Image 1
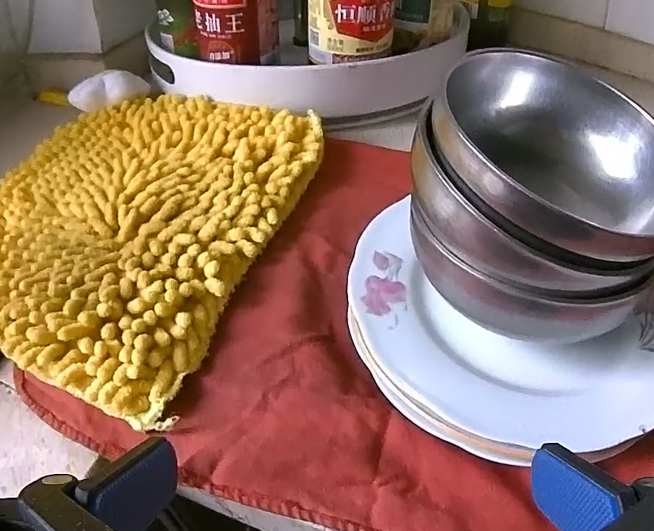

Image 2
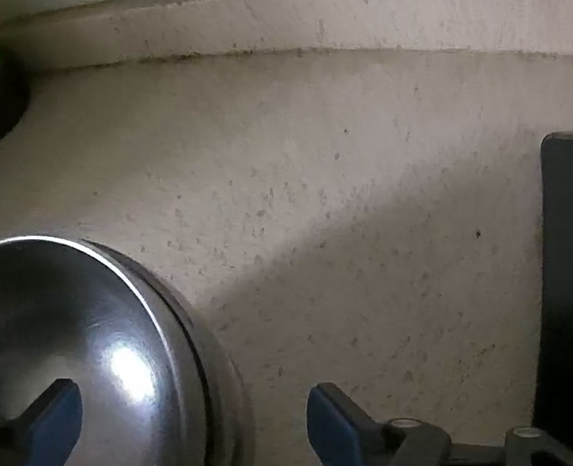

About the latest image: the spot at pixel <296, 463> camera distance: 202 mm.
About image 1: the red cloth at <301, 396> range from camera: 244 mm.
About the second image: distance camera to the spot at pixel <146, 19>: 306 mm.
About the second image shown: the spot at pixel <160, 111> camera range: 311 mm.
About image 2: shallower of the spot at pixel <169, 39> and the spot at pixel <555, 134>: The spot at pixel <555, 134>.
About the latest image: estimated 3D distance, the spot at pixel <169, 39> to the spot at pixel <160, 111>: 47 mm.
